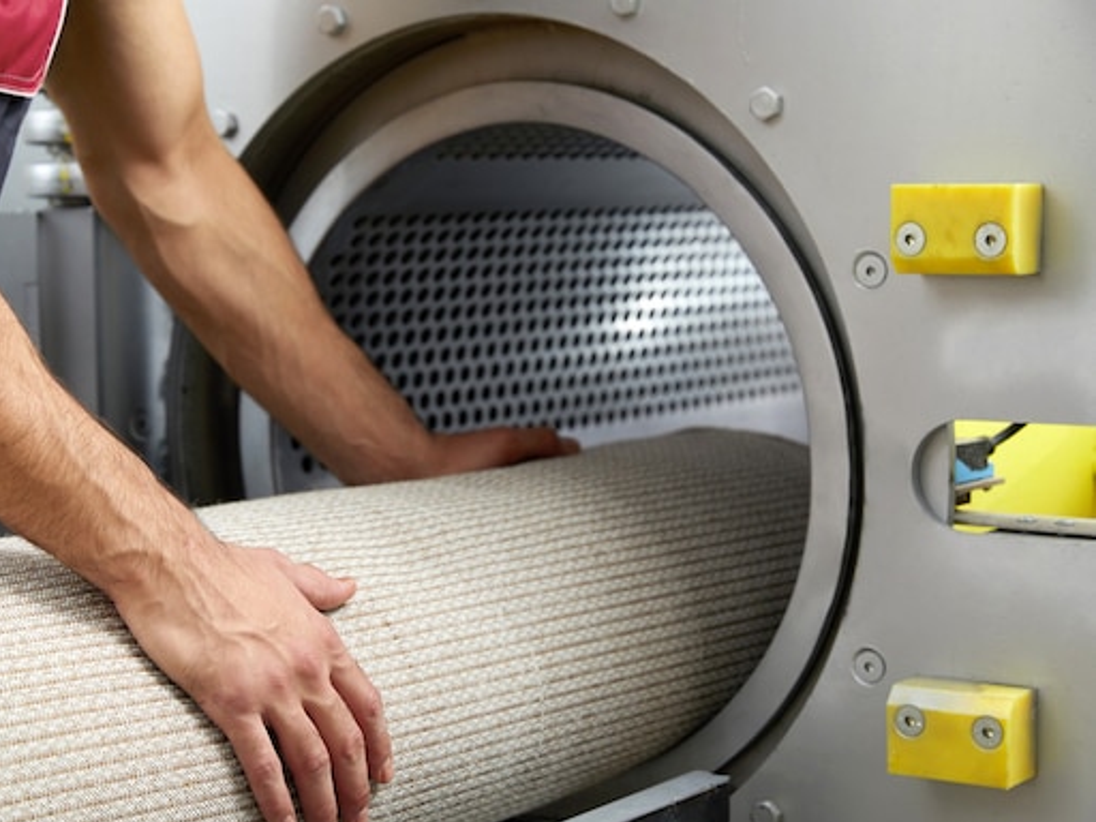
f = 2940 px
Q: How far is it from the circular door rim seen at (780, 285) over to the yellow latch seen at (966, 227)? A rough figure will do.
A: 0.2 m
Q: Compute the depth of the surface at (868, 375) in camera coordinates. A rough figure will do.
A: 1.8 m
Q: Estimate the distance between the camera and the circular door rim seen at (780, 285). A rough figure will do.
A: 1.9 m
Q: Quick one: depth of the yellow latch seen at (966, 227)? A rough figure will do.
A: 1.7 m
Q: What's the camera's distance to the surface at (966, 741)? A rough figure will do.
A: 1.8 m
